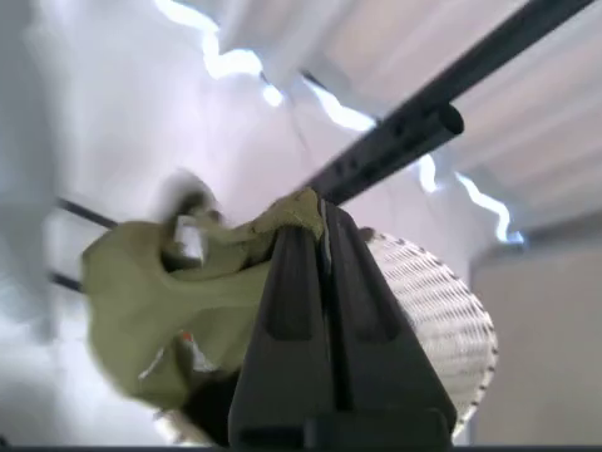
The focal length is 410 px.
Question: Which has the larger distance to the camera, point x=82, y=132 or point x=305, y=126? Answer in a sentence.
Answer: It's point x=305, y=126.

Question: At what distance from the camera does point x=537, y=281 appear? Tell me briefly.
Answer: 119.2 cm, roughly.

Question: How far into the scene is point x=274, y=32, counting from the camera? Tell me briefly.
Answer: Depth: 99.9 cm.

Question: Would you say point x=69, y=172 sits under 100 cm away from the camera? (yes/no)
Answer: yes

Question: Please tell me the depth of point x=453, y=239 as seen from the camera. Tell me briefly.
Answer: 132.4 cm.

Question: Point x=440, y=300 is how far from the camera? Tell me briefly.
Answer: Roughly 71.0 cm.

